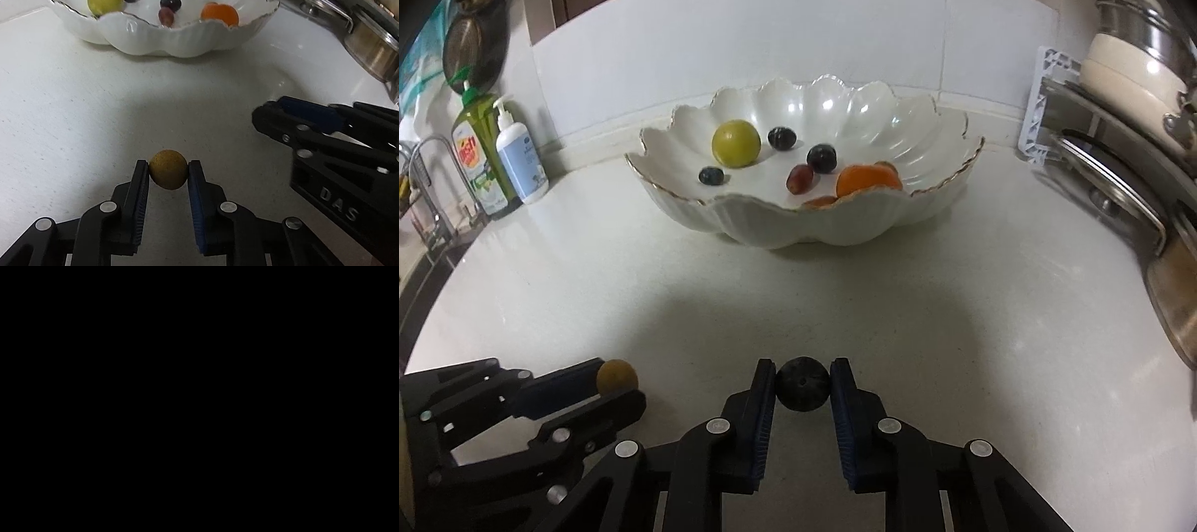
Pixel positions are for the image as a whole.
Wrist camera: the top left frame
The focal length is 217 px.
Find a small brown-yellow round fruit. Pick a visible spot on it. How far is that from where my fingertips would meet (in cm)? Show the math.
Where the fingertips would meet: pixel (167, 166), depth ≈ 13.1 cm
Small brown-yellow round fruit: pixel (168, 170), depth ≈ 11.0 cm
Ahead = object depth - fingertip depth = 11.0 - 13.1 = -2.1 cm
Right of the fingertips ≈ 0.1 cm
Down from the fingertips ≈ -0.4 cm
Distance = sqrt(ahead^2 + right^2 + down^2) = sqrt((-2.1)^2 + 0.1^2 + (-0.4)^2) = 2.1 cm
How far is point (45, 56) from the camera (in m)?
0.214
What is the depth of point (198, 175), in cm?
10.0
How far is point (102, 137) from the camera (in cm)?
15.7
